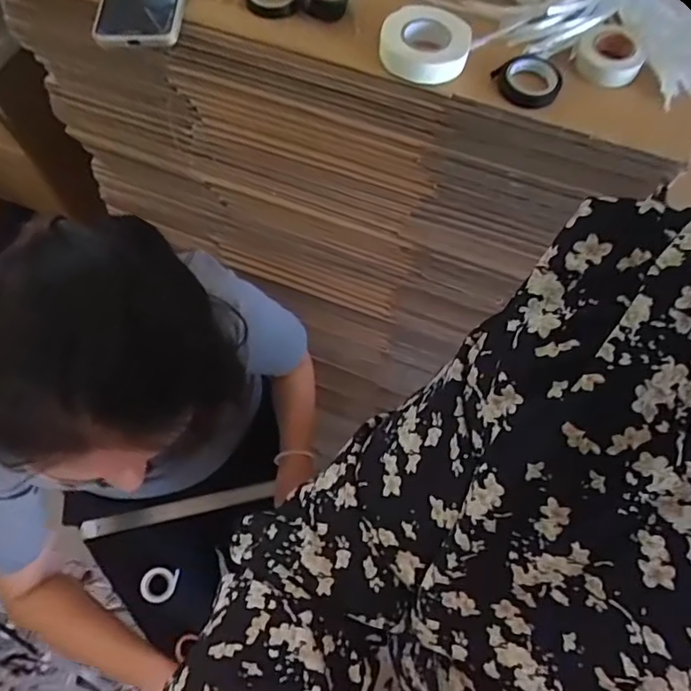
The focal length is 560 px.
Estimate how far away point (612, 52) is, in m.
0.482
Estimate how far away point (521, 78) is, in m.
0.489
